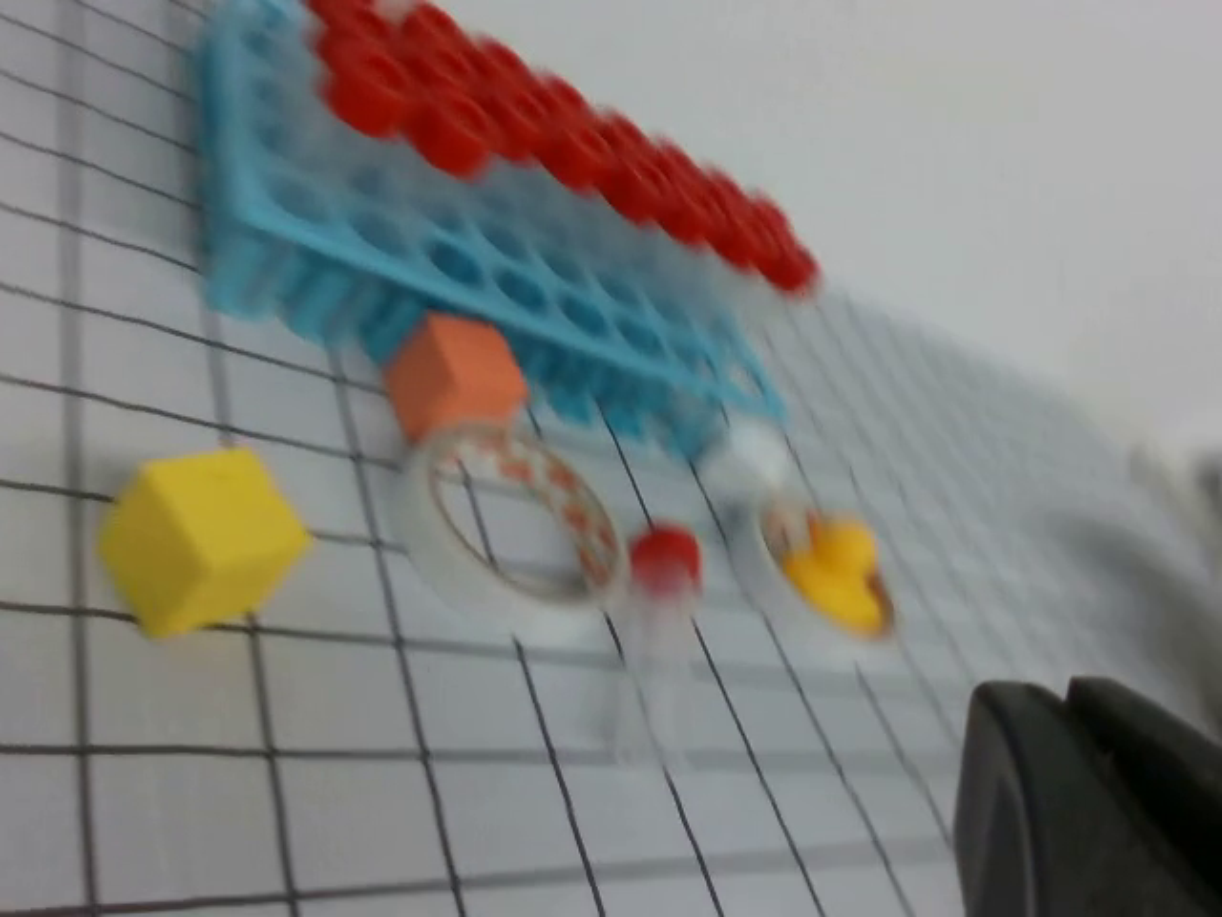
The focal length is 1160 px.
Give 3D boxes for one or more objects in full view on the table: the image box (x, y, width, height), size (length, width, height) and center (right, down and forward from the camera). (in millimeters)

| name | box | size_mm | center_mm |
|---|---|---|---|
| yellow cube | [99, 449, 212, 187] | [36, 32, 35] | [-110, 24, 310] |

